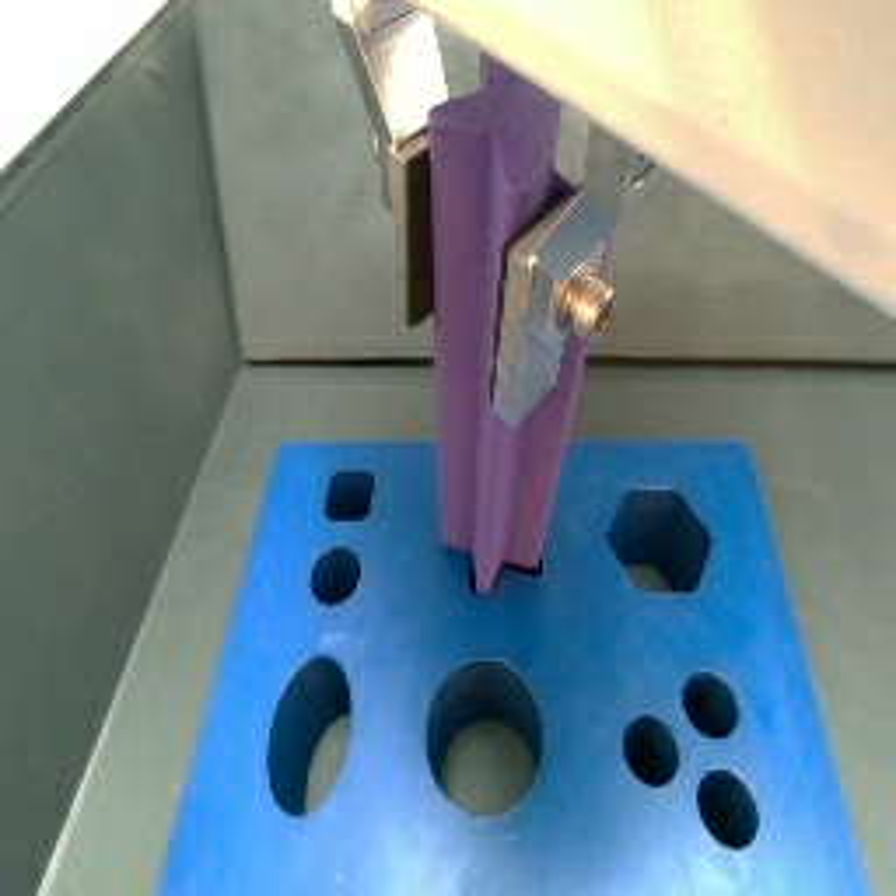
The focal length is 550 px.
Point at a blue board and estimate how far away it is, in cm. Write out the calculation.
Position in the image: (656, 673)
Endpoints: (218, 670), (806, 670)
Apparent size = 806 - 218 = 588 px
Physical size ≈ 22.6 cm
Depth = focal length · physical size / apparent size = 550 · 22.6 / 588 = 21.1 cm
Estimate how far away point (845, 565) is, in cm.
27.1
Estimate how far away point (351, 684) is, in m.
0.215
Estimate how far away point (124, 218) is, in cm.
31.0
